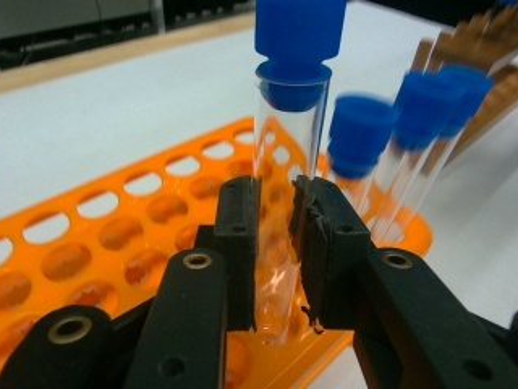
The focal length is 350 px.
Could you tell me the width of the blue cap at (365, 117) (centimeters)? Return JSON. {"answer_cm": 1.5}
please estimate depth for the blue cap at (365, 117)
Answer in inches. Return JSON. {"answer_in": 3.4}
